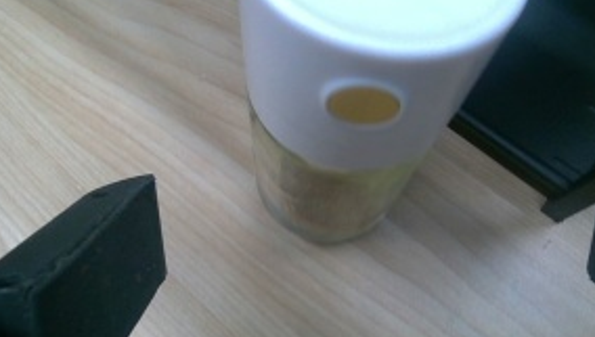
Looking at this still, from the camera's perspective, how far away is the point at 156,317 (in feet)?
0.633

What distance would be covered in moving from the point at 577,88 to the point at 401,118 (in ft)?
0.592

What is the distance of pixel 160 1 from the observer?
0.255 meters

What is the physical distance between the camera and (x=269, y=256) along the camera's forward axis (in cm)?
20.4

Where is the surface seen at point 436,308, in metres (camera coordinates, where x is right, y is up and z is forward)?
(0.061, -0.062, 0.197)

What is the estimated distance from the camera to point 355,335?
192 millimetres

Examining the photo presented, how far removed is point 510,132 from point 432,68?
0.153 m

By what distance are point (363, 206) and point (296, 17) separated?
8.9cm

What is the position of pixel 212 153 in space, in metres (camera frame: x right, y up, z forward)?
(-0.040, 0.007, 0.222)

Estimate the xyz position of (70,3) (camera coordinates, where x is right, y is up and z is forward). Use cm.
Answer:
(-12.2, 8.9, 25.2)

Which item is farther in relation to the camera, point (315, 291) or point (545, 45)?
point (545, 45)

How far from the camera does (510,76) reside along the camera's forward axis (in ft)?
0.756

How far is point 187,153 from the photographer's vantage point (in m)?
0.221

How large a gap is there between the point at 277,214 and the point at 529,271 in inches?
4.71

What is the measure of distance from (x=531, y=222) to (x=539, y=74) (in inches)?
3.16

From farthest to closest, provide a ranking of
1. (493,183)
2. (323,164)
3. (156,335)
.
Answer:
1. (493,183)
2. (156,335)
3. (323,164)

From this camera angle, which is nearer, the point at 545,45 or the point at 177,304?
the point at 177,304

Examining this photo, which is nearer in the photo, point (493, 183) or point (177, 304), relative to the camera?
point (177, 304)

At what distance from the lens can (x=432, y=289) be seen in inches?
7.89

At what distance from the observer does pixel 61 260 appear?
64 mm

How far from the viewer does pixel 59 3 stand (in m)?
0.251

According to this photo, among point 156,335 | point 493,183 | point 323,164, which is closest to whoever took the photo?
point 323,164

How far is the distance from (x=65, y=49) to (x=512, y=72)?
232 mm
